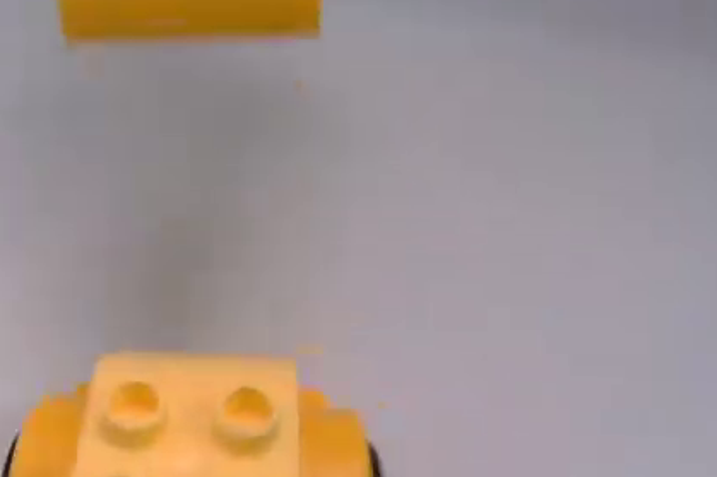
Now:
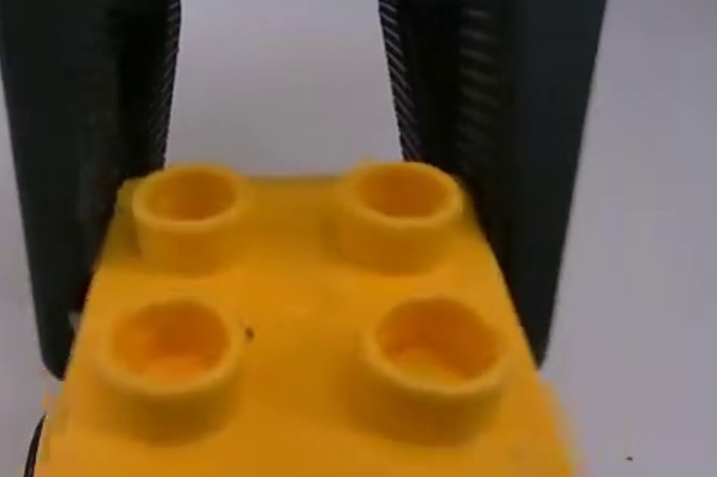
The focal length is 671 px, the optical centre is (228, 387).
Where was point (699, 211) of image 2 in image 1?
[669, 250]
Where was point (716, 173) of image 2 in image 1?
[691, 212]
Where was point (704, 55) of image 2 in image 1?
[695, 89]
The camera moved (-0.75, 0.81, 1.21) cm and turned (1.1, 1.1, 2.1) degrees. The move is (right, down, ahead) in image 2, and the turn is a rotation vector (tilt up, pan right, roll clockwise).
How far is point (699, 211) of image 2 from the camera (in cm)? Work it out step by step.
Match in image 1: (669, 250)
Lens distortion: small
Without the rotation = (669, 250) rotated by (-1.1, -1.1, -2.1) degrees = (644, 249)
Shift in x = 644 − 699 = -55 px
Pixels from centre = 644 − 228 = 416 px
Depth = (focal length × move right − pixels from centre × move ahead) ÷ shift = (671 × (-0.75) − 416 × 1.21) ÷ (-55) = (-503.25 − 503.36) ÷ (-55) = -1006.61 ÷ (-55) = 18.3 cm
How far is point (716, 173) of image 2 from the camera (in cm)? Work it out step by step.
Match in image 1: (691, 212)
Lens distortion: small
Without the rotation = (691, 212) rotated by (-1.1, -1.1, -2.1) degrees = (664, 212)
Shift in x = 664 − 716 = -52 px
Pixels from centre = 664 − 228 = 436 px
Depth = (focal length × move right − pixels from centre × move ahead) ÷ shift = (671 × (-0.75) − 436 × 1.21) ÷ (-52) = (-503.25 − 527.56) ÷ (-52) = -1030.81 ÷ (-52) = 19.8 cm
